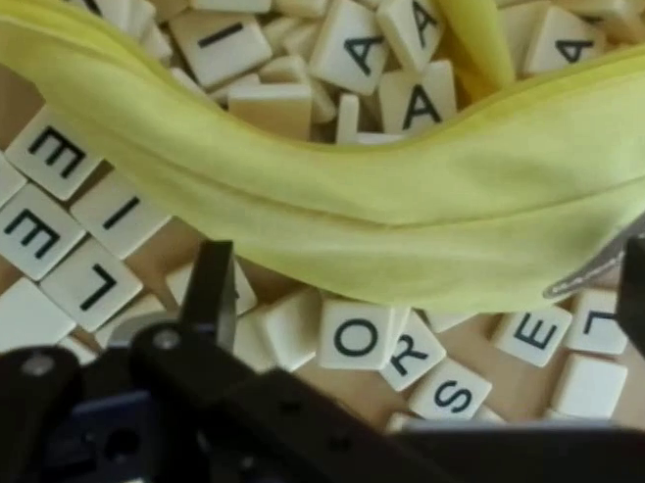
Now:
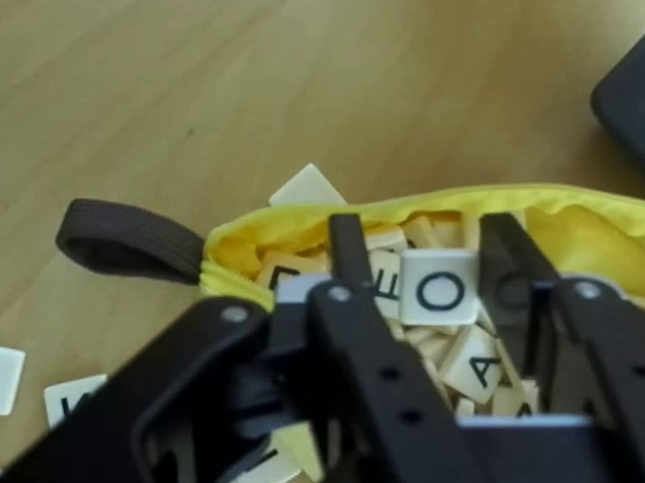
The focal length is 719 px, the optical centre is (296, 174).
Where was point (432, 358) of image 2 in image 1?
[300, 50]
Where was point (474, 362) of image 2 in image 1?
[351, 46]
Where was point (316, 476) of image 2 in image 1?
[187, 218]
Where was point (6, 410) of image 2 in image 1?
out of view
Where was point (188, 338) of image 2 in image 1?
on the gripper
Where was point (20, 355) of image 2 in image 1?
out of view
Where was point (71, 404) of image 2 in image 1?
out of view
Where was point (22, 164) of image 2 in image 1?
out of view
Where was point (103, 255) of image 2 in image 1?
out of view
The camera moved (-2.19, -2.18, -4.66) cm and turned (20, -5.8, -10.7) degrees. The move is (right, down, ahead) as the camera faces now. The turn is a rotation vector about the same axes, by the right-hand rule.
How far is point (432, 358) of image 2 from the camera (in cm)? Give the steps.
In image 1: (300, 50)
Lens distortion: small
With the camera's turn undone = (300, 50) rotated by (-20, 5.8, 10.7) degrees = (373, 312)
Disparity in x = 373 - 432 = -59 px
Pixels from centre = 373 - 296 = 77 px
Depth = (focal length * move right - pixels from centre * move ahead) / disparity = (719 * (-2.19) - 77 * (-4.66)) / (-59) = (-1574.61 - (-358.82)) / (-59) = -1215.79 / (-59) = 20.6 cm
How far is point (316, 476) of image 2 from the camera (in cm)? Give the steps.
In image 1: (187, 218)
Lens distortion: small
With the camera's turn undone = (187, 218) rotated by (-20, 5.8, 10.7) degrees = (224, 467)
Disparity in x = 224 - 316 = -92 px
Pixels from centre = 224 - 296 = -72 px
Depth = (focal length * move right - pixels from centre * move ahead) / disparity = (719 * (-2.19) - (-72) * (-4.66)) / (-92) = (-1574.61 - 335.52) / (-92) = -1910.13 / (-92) = 20.8 cm
